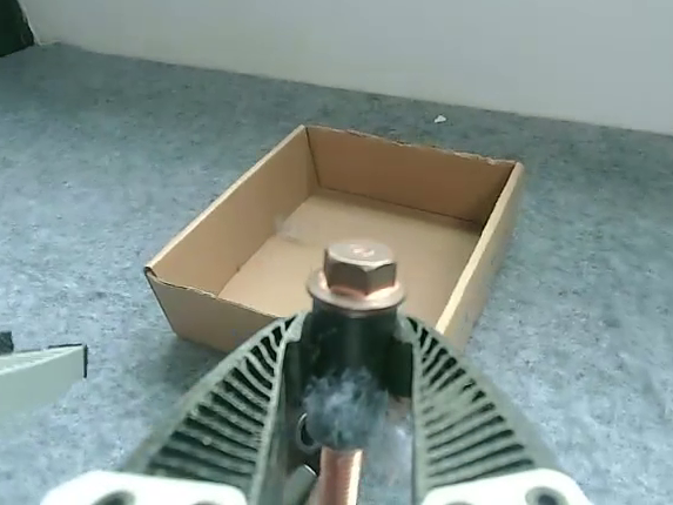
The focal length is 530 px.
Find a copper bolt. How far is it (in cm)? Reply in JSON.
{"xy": [357, 278], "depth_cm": 10.6}
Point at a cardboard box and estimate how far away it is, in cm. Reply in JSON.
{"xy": [231, 273], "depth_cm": 31.9}
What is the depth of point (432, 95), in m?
0.482
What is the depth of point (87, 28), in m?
0.611
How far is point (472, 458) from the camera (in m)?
0.082
